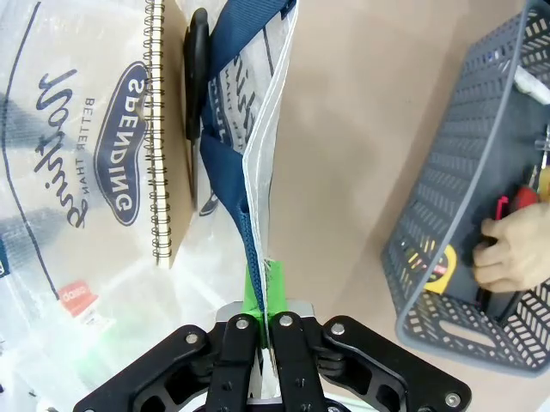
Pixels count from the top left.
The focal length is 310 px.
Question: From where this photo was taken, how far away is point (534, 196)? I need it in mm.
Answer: 223

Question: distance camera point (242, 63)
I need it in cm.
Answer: 14.2

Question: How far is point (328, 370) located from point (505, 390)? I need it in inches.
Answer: 18.8

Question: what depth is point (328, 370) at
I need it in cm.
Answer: 9.8

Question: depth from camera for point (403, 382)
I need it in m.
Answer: 0.073

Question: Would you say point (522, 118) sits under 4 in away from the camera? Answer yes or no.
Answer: no

